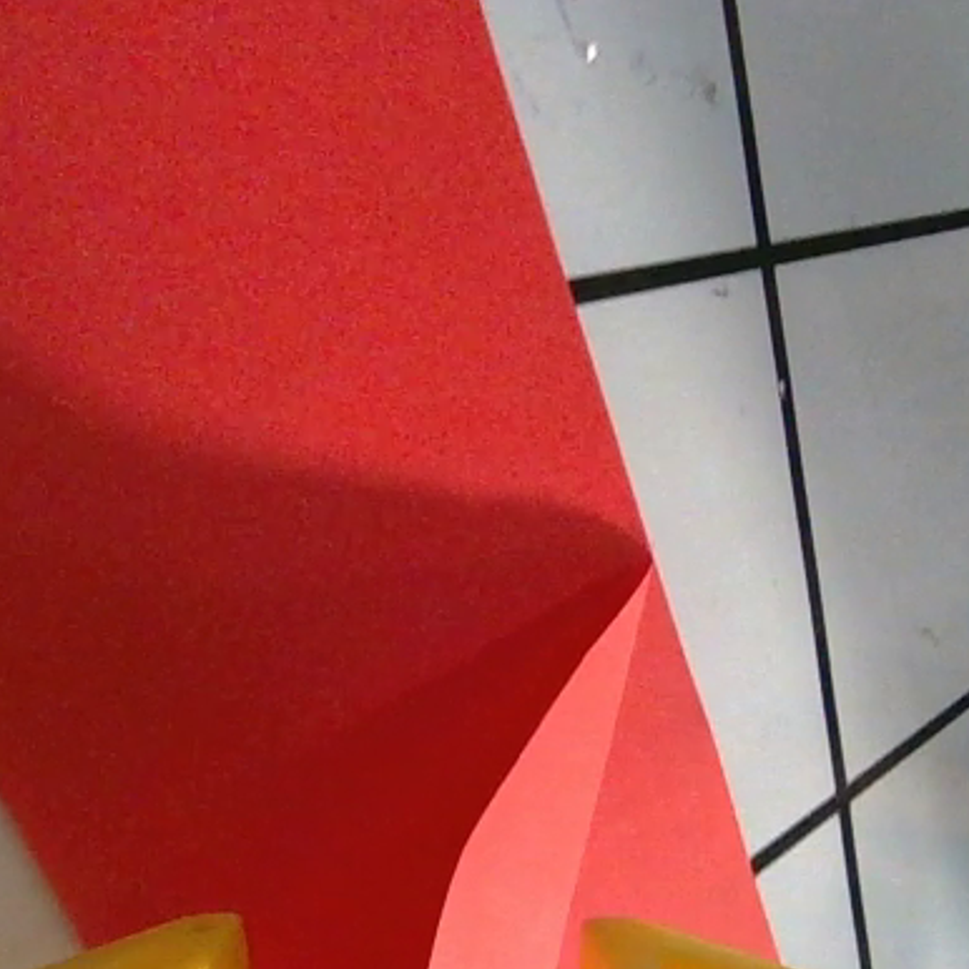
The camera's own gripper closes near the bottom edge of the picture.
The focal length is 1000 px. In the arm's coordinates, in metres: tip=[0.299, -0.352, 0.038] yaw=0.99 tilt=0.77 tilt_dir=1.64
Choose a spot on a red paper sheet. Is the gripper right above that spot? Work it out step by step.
Red paper sheet: pixel (151, 315)
Going straight down, the gripper lands at: (280, 901)
Offset right in the image ≈ -0.014 m
Offset up in the image ≈ 0.065 m
Image right, in the arm's axes = (cos(yaw), sin(yaw)) = (cos(0.99), sin(0.99)) = (0.549, 0.836)
Image up, in the arm's axes = (-sin(yaw), cos(yaw)) = (-0.836, 0.549)
Move = offset right × image right + offset up × image up = -0.014 × (0.549, 0.836) + 0.065 × (-0.836, 0.549) = (-0.062, 0.024) m
New position = tip + move = (0.299, -0.352) + (-0.062, 0.024) = (0.237, -0.328) m
Length of the move = √((-0.062)² + 0.024²) = 0.066 m
Lined up (within 0.02 m)? 0.066 ≥ 0.02, so no
